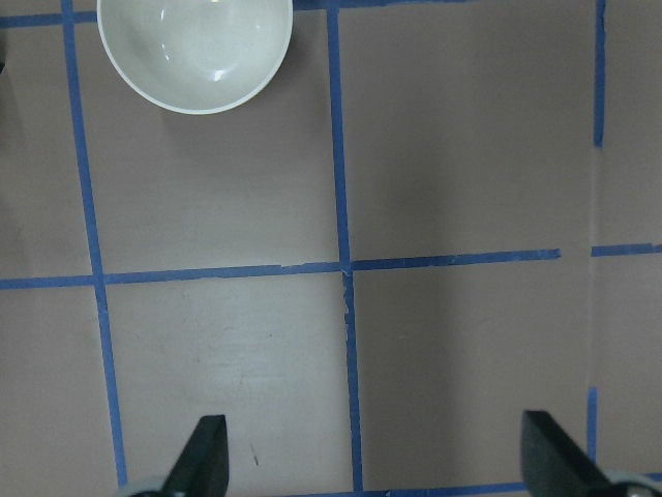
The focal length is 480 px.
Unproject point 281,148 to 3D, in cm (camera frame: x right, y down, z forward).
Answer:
(-4.9, -9.5, 44.9)

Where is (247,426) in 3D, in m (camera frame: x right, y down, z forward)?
(-0.087, 0.178, 0.486)

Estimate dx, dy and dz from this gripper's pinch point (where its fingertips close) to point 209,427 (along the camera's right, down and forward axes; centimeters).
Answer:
(-4.8, -0.7, -2.4)

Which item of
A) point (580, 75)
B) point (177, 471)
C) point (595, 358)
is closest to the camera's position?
point (177, 471)

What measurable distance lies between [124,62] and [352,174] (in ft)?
0.70

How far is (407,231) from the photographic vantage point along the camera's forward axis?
0.46 m

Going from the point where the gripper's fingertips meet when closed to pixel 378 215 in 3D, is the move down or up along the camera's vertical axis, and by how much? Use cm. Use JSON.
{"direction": "up", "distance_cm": 9.0}

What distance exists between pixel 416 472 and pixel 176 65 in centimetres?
46.0

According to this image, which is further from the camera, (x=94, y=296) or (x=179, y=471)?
(x=94, y=296)

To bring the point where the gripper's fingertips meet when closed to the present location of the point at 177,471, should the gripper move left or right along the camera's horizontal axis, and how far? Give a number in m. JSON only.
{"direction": "left", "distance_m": 0.049}

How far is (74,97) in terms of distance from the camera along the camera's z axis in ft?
1.45

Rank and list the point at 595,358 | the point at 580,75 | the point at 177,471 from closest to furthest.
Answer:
the point at 177,471 < the point at 580,75 < the point at 595,358

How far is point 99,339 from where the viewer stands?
0.47m

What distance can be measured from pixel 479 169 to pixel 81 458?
49.2 centimetres

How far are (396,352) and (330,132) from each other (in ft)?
0.73

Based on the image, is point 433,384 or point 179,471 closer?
point 179,471

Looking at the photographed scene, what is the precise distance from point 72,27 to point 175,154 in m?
0.14

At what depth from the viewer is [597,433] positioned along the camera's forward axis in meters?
0.49

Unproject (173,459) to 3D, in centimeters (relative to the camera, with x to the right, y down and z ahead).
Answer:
(-16.4, 21.3, 49.0)

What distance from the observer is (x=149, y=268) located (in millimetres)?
463

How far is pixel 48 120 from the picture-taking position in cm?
44.4

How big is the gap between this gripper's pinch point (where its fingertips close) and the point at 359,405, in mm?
339

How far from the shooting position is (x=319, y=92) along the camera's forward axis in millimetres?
443

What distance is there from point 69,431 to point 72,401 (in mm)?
33

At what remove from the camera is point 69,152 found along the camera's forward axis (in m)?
0.45

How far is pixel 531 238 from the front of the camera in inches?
18.17

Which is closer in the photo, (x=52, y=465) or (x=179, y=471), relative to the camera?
(x=179, y=471)
